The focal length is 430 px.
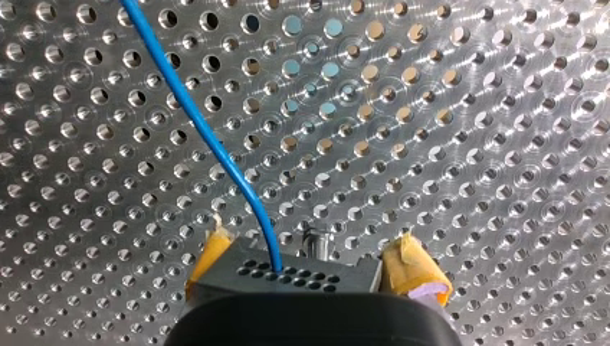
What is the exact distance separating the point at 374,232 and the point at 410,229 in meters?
0.021

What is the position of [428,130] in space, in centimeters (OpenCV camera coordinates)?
(6.4, -2.9, 22.9)

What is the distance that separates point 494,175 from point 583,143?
46 mm

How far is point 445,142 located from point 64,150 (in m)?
0.210

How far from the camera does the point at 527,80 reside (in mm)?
216

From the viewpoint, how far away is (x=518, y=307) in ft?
0.907

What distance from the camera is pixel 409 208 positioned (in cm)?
25.0

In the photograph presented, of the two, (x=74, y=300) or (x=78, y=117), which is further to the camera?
(x=74, y=300)

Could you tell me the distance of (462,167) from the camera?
0.237 metres

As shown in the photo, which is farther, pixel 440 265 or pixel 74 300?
pixel 74 300

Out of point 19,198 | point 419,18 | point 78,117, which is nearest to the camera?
point 419,18

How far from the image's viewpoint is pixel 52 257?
277mm

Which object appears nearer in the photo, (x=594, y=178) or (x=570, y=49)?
(x=570, y=49)

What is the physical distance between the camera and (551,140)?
0.749 ft

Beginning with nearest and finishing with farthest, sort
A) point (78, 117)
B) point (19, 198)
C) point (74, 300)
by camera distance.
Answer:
point (78, 117), point (19, 198), point (74, 300)

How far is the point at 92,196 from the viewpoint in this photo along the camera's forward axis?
0.256 metres

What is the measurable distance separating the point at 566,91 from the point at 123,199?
247 mm

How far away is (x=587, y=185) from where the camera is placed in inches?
9.38

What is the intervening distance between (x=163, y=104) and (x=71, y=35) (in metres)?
0.055

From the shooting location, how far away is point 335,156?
0.238m

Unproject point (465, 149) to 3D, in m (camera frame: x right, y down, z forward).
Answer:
(0.085, -0.019, 0.233)

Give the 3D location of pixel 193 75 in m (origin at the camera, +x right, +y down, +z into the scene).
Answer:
(-0.058, -0.056, 0.223)

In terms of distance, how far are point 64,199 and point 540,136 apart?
0.885 feet
